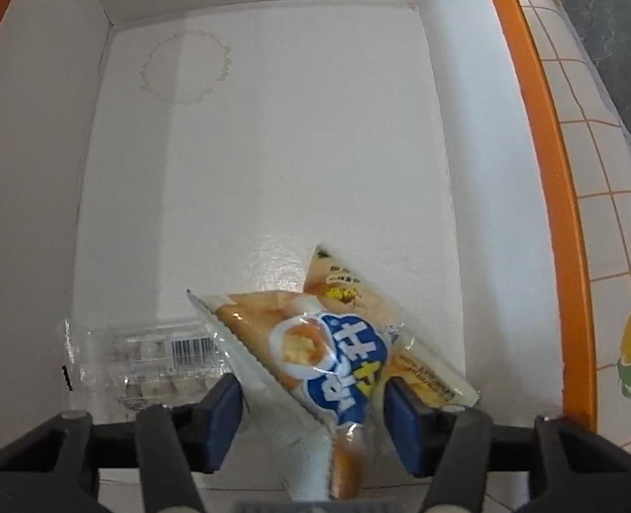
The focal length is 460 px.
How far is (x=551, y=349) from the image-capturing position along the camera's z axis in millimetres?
129

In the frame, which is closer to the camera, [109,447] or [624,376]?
[109,447]

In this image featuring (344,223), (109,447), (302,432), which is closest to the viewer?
(109,447)

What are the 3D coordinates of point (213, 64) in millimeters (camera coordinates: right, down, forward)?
(-62, -117, 258)

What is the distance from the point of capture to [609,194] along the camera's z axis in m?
0.236

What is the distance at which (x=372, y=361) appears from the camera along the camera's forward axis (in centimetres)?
13.5

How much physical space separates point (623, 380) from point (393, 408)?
0.607 feet

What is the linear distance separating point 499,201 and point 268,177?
0.121 metres

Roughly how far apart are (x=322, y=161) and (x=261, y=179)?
0.034 meters

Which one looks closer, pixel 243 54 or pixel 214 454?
pixel 214 454

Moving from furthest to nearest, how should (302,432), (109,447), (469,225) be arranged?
(469,225), (302,432), (109,447)

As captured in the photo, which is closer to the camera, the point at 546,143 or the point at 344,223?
the point at 546,143

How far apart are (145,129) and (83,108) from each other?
0.045 metres

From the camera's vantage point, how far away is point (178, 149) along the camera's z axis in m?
0.246

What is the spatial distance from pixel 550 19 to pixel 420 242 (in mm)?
204

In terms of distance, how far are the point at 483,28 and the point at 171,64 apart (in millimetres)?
188

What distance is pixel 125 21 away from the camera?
268mm

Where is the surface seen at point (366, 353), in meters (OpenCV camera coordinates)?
(0.015, 0.029, 0.136)

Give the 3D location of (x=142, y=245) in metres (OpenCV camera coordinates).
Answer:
(-0.092, -0.007, 0.234)

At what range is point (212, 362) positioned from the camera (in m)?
0.212

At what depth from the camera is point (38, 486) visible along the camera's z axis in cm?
5.4

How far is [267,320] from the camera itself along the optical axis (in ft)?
0.472

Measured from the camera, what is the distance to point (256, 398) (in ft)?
0.441
